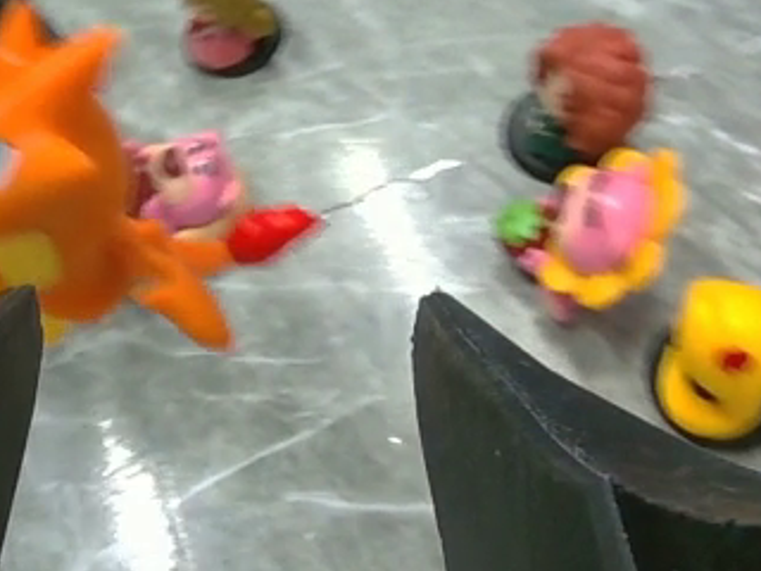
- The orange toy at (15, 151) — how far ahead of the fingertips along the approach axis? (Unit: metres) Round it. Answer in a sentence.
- The fingertips would draw level with the orange toy at (15, 151) after a forward move of 0.02 metres.
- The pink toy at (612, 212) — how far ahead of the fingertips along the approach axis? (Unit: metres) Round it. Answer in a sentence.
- The fingertips would draw level with the pink toy at (612, 212) after a forward move of 0.10 metres.
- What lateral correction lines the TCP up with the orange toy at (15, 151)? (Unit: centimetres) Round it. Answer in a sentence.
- With respect to the gripper tips, the lateral displacement of the orange toy at (15, 151) is 3 centimetres left.
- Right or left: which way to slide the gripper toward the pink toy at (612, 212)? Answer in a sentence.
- Relative to the gripper, the pink toy at (612, 212) is on the right.
